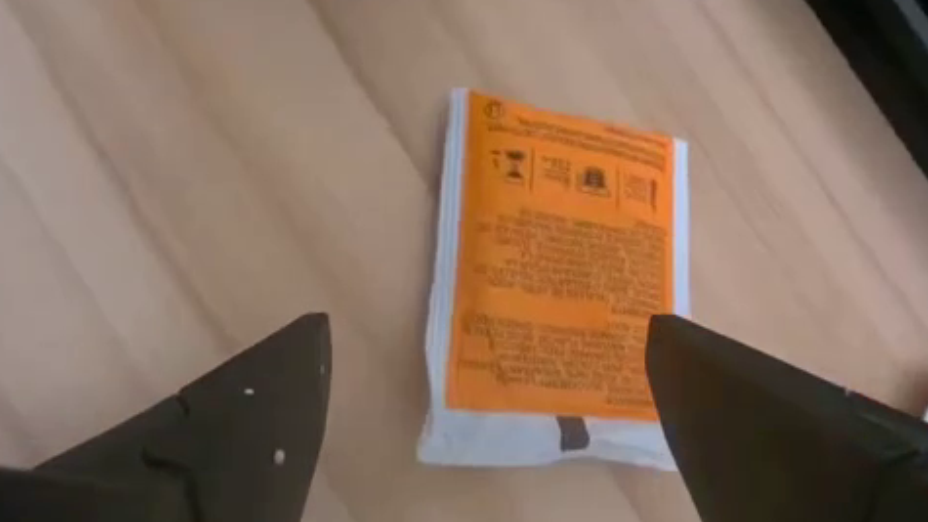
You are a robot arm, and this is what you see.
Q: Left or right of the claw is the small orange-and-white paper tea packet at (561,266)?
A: right
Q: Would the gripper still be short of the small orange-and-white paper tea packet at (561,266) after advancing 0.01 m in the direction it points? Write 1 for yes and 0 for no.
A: 1
